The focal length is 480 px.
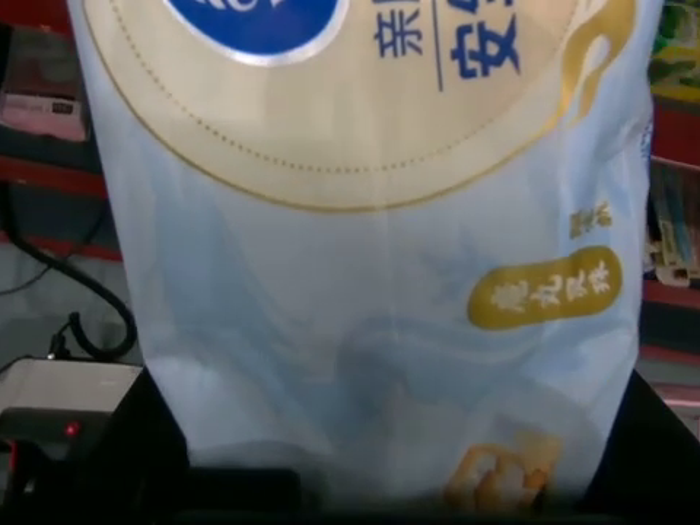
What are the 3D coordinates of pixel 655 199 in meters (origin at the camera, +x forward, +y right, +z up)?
(0.771, 0.480, 0.100)

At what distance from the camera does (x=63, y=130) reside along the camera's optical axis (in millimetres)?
664

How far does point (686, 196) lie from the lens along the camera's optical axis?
2.550ft

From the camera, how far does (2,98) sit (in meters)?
0.647

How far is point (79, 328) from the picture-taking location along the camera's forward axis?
1099 mm

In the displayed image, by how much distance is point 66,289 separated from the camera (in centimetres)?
111.2

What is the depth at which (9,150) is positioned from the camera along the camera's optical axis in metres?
0.665

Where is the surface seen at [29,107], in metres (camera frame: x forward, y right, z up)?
(0.650, -0.448, 0.217)

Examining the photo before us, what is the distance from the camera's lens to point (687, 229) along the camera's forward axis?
0.769 meters

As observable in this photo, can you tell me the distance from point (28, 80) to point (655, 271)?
38.68 inches

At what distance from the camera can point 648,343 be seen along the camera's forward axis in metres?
1.165

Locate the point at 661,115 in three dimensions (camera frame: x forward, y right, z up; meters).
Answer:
(0.354, 0.224, 0.106)

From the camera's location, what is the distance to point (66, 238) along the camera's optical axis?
1.031m

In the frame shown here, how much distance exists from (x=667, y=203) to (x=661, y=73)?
0.528 meters
